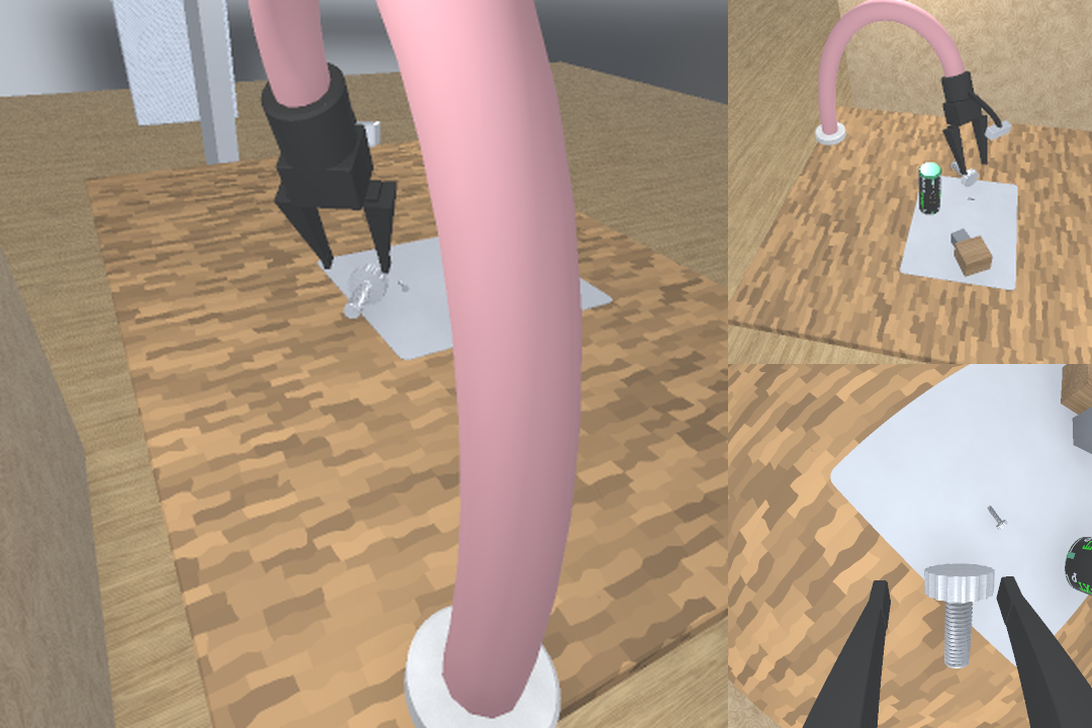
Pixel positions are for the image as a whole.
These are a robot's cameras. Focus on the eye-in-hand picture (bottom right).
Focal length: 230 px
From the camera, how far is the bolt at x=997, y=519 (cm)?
That's 16.7 cm.
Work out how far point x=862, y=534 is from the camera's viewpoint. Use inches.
Depth: 6.8 in.
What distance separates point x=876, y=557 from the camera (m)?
Close to 0.175 m.
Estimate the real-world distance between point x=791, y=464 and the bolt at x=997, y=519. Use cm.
I'd say 17.5 cm.
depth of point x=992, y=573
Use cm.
It's about 13.6 cm away.
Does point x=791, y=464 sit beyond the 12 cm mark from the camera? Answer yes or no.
yes
